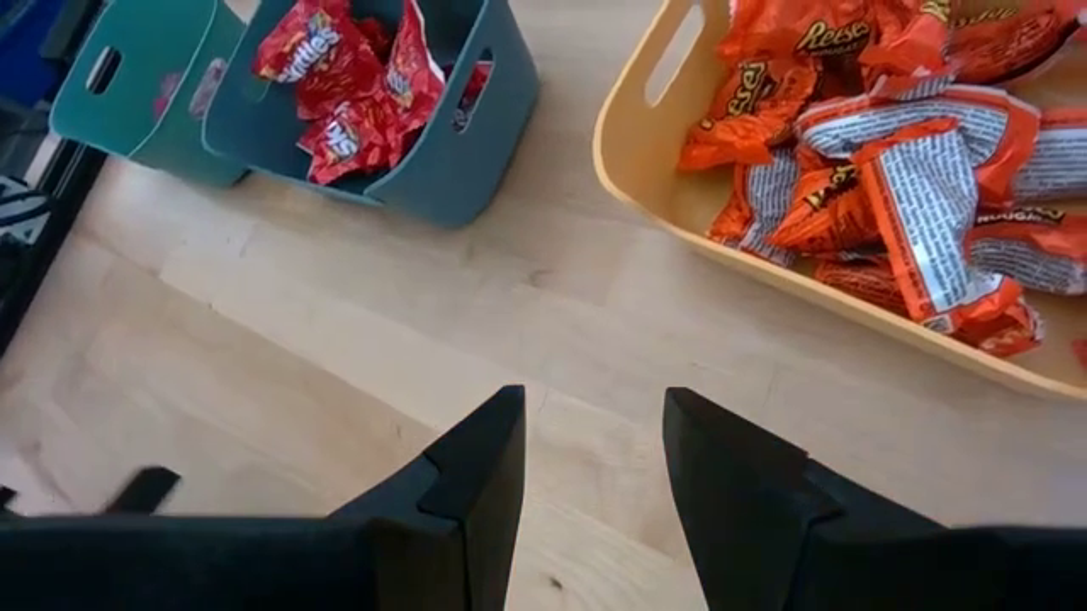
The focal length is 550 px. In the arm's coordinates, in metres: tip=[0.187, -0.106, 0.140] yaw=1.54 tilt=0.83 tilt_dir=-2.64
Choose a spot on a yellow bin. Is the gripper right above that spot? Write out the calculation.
Yellow bin: at (642, 124)
Going straight down, the gripper lands at: (740, 452)
Gap right in the picture ≈ -0.016 m
Gap up in the picture ≈ 0.132 m
Picture right, in the arm's axes = (cos(yaw), sin(yaw)) = (cos(1.54), sin(1.54)) = (0.031, 1.000)
Picture up, in the arm's axes = (-sin(yaw), cos(yaw)) = (-1.000, 0.031)
Move = gap right · picture right + gap up · picture up = -0.016 · (0.031, 1.000) + 0.132 · (-1.000, 0.031) = (-0.132, -0.012) m
New position = tip + move = (0.187, -0.106) + (-0.132, -0.012) = (0.055, -0.118) m
Distance to move = √((-0.132)² + (-0.012)²) = 0.133 m
Lined up (within 0.02 m)? 0.133 ≥ 0.02, so no
